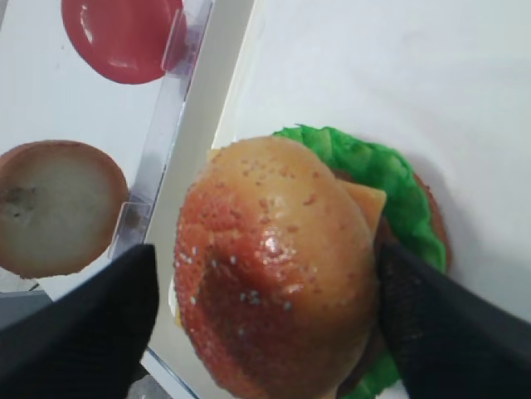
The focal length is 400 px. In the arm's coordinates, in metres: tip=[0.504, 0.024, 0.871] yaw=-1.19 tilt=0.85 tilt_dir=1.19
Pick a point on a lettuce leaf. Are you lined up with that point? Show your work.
Lettuce leaf: at (375, 165)
Where the gripper would land if lowered straight down: (266, 269)
Gap right in the image ≈ 0.008 m
Gap up in the image ≈ 0.042 m
Image right, in the arm's axes = (cos(yaw), sin(yaw)) = (cos(-1.19), sin(-1.19)) = (0.372, -0.928)
Image up, in the arm's axes = (-sin(yaw), cos(yaw)) = (0.928, 0.372)
Move = gap right × image right + gap up × image up = 0.008 × (0.372, -0.928) + 0.042 × (0.928, 0.372) = (0.042, 0.008) m
New position = tip + move = (0.504, 0.024) + (0.042, 0.008) = (0.546, 0.032) m
Length of the move = √(0.042² + 0.008²) = 0.043 m
Lined up (within 0.02 m)? 0.043 ≥ 0.02, so no
